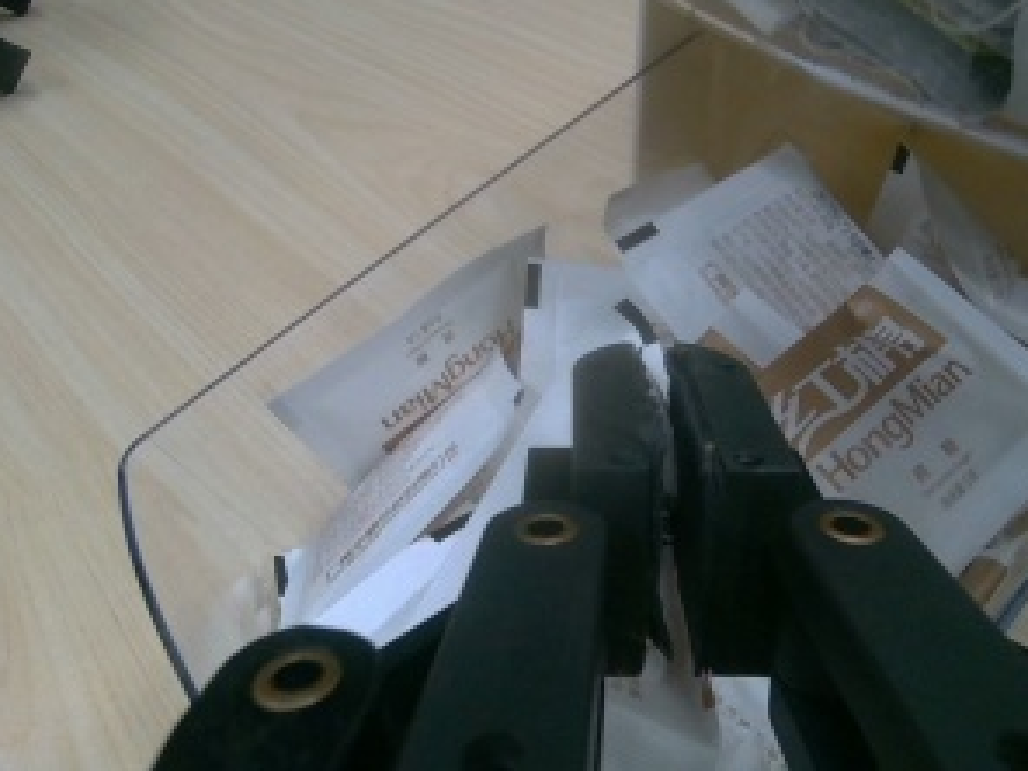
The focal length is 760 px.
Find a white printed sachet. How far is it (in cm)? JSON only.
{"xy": [932, 421], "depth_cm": 13.5}
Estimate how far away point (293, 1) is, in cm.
40.0
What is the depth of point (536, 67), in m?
0.35
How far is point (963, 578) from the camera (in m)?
0.12
